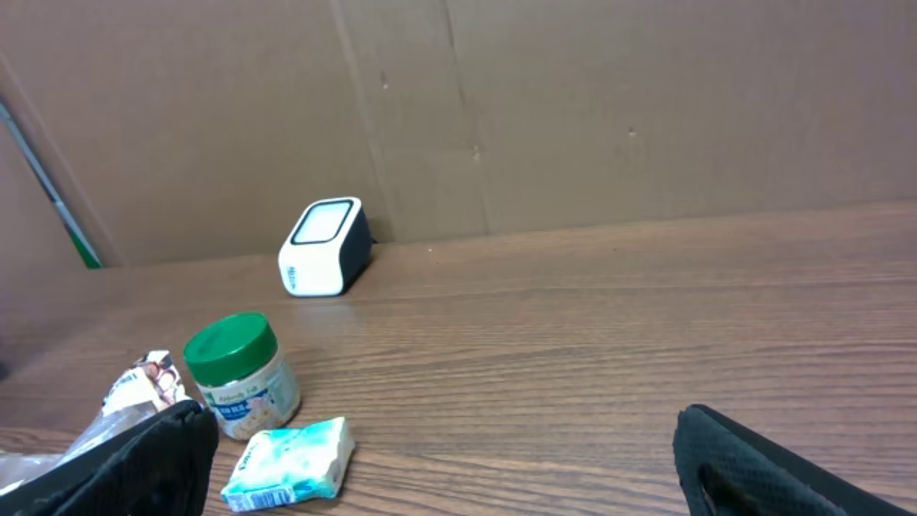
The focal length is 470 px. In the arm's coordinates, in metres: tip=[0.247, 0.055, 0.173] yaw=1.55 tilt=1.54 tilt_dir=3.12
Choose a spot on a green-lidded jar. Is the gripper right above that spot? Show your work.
Green-lidded jar: pixel (244, 374)
Going straight down, the gripper lands: below the image
Gap right in the image ≈ -0.187 m
Gap up in the image ≈ 0.204 m
Image right, in the arm's axes = (cos(yaw), sin(yaw)) = (cos(1.55), sin(1.55)) = (0.021, 1.000)
Image up, in the arm's axes = (-sin(yaw), cos(yaw)) = (-1.000, 0.021)
Move = gap right × image right + gap up × image up = -0.187 × (0.021, 1.000) + 0.204 × (-1.000, 0.021) = (-0.208, -0.183) m
Target = tip + move = (0.247, 0.055) + (-0.208, -0.183) = (0.039, -0.128) m
Distance to move = √((-0.208)² + (-0.183)²) = 0.277 m
Lined up (within 0.02 m)? 0.277 ≥ 0.02, so no
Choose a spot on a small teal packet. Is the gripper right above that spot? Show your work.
Small teal packet: pixel (291, 466)
Going straight down, the gripper lands: below the image
Gap right in the image ≈ -0.141 m
Gap up in the image ≈ 0.141 m
Image right, in the arm's axes = (cos(yaw), sin(yaw)) = (cos(1.55), sin(1.55)) = (0.021, 1.000)
Image up, in the arm's axes = (-sin(yaw), cos(yaw)) = (-1.000, 0.021)
Move = gap right × image right + gap up × image up = -0.141 × (0.021, 1.000) + 0.141 × (-1.000, 0.021) = (-0.144, -0.138) m
Target = tip + move = (0.247, 0.055) + (-0.144, -0.138) = (0.103, -0.083) m
Distance to move = √((-0.144)² + (-0.138)²) = 0.199 m
Lined up (within 0.02 m)? 0.199 ≥ 0.02, so no
